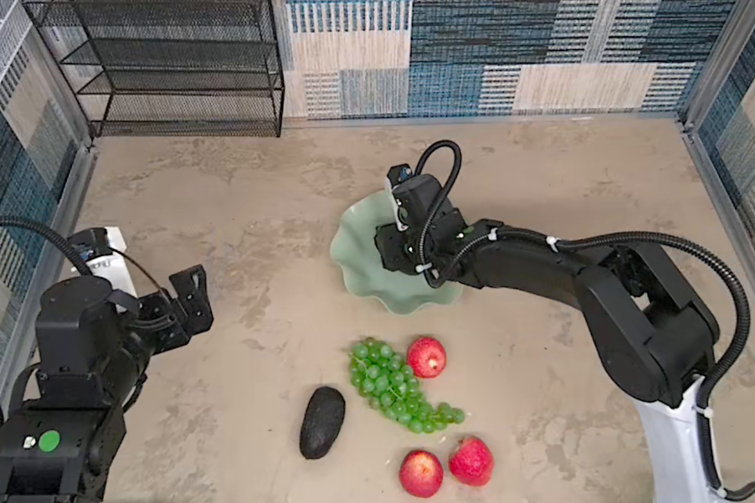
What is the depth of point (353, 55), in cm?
116.5
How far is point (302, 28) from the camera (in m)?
1.119
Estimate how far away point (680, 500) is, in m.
0.631
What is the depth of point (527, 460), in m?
0.841
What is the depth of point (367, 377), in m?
0.857
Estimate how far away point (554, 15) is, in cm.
110.7
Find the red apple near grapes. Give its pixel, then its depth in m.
(427, 356), 0.880 m
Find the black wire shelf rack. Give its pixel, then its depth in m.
(150, 42), 1.122 m
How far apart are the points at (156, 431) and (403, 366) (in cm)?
34.8
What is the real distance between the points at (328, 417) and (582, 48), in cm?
78.5
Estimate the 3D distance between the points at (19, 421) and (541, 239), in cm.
50.2
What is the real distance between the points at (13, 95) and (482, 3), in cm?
79.1
